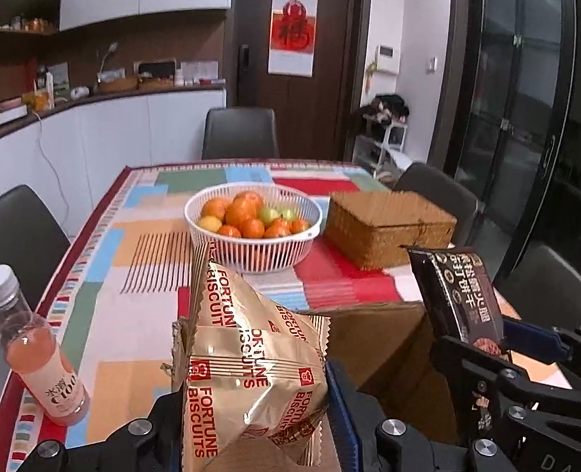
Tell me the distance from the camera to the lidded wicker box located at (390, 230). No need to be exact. 22 inches
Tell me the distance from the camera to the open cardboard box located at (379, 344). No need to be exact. 11 inches
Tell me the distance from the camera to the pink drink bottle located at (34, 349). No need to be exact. 8 inches
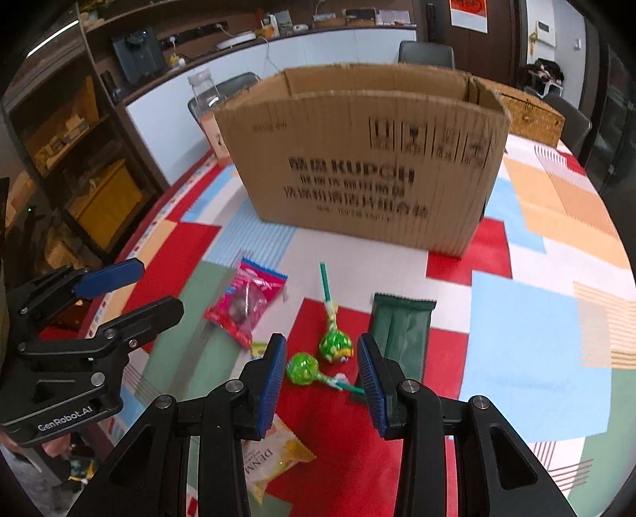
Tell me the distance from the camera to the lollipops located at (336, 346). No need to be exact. 7 inches
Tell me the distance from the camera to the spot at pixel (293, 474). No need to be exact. 6 inches
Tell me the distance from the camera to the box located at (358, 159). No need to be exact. 7 inches
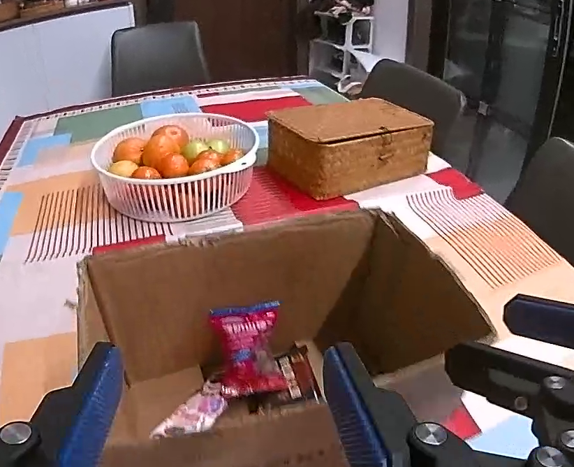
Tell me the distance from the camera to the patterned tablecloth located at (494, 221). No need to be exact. 24 inches
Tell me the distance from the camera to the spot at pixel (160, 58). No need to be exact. 62 inches
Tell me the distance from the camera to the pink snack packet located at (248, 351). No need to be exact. 13 inches
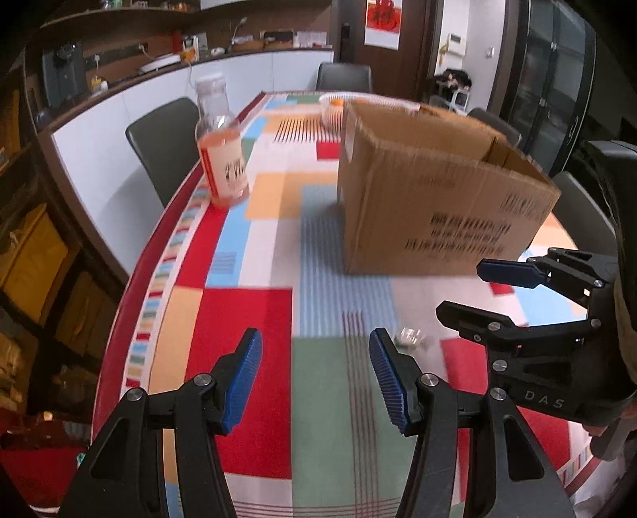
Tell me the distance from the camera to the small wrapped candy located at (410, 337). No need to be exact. 9 inches
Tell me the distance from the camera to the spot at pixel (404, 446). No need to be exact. 6 inches
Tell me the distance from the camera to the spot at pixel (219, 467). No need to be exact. 2 inches
